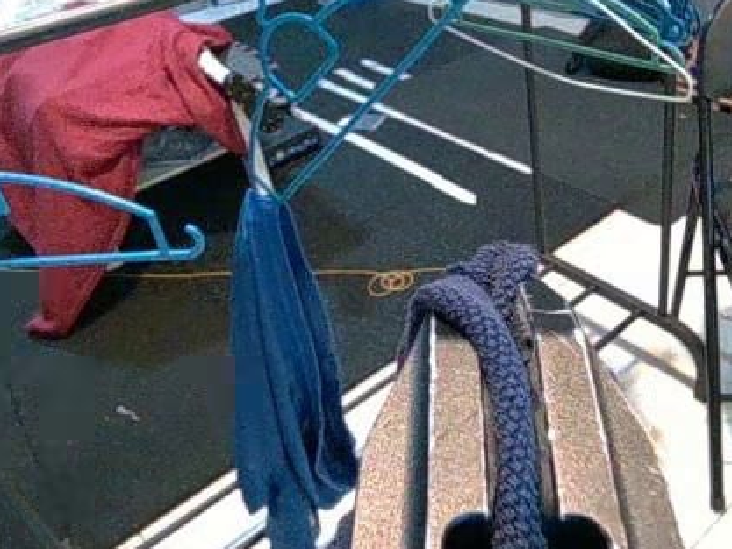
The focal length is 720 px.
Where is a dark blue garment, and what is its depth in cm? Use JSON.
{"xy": [297, 462], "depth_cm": 81.1}
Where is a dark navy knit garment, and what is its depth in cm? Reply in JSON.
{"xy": [473, 299], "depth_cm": 9.0}
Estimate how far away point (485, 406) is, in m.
0.081
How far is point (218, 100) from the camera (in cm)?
165.5
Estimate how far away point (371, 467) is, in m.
0.076
